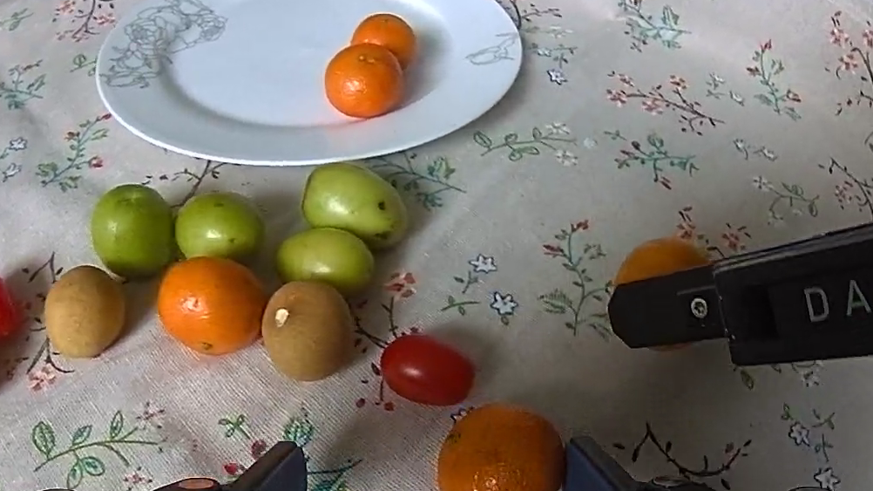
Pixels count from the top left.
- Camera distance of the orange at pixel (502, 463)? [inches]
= 5.9
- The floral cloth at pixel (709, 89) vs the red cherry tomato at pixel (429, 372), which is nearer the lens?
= red cherry tomato
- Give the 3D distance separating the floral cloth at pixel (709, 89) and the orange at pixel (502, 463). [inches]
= 10.3
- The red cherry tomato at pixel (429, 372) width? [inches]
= 0.7
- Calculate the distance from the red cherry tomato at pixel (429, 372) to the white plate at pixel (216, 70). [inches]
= 7.6
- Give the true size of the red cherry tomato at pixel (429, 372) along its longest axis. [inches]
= 1.1
